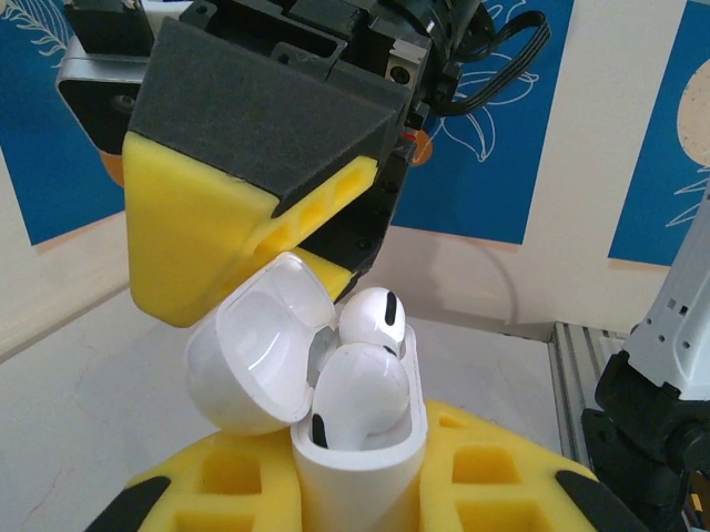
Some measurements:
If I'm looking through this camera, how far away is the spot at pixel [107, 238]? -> Roughly 74 centimeters.
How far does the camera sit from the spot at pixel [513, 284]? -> It's roughly 72 centimeters from the lens.
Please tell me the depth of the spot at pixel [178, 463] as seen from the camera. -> Approximately 7 centimeters.
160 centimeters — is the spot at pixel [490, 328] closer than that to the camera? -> Yes.
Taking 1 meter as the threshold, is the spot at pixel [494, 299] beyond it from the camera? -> No.
